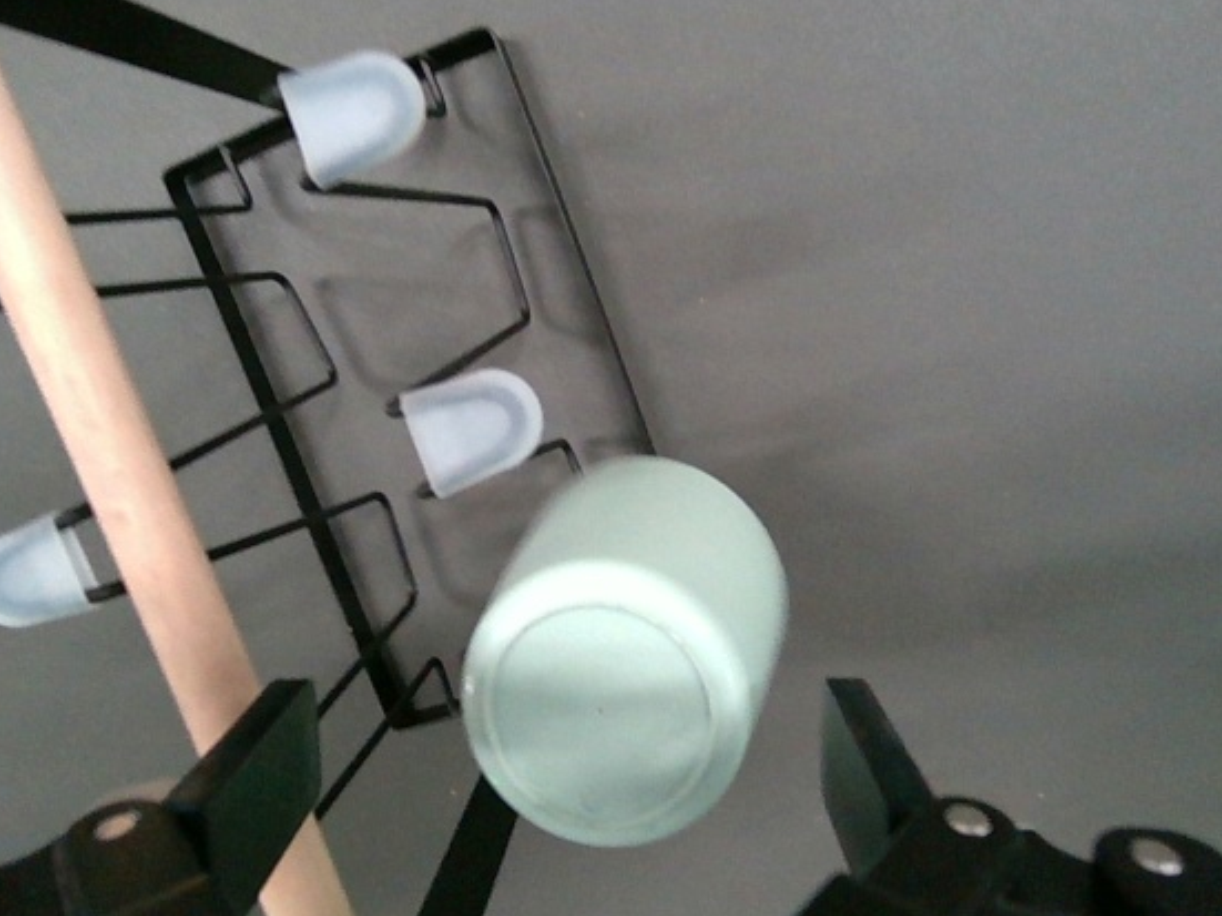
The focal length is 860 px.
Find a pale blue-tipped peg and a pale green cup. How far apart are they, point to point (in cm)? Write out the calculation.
Pale blue-tipped peg: at (466, 429), depth ≈ 16.0 cm
Pale green cup: at (626, 648), depth ≈ 16.1 cm
Gap in the image plane ≈ 5.1 cm
Depth gap = 16.1 − 16.0 = 0.1 cm
Distance = √(gap in the image plane² + depth gap²) = √(5.1² + 0.1²) = 5.1 cm
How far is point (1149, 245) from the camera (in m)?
0.291
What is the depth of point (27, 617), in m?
0.171
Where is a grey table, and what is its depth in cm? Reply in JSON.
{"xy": [959, 229], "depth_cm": 29.6}
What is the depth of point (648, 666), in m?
0.161
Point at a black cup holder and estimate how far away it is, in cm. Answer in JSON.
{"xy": [371, 429], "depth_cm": 32.4}
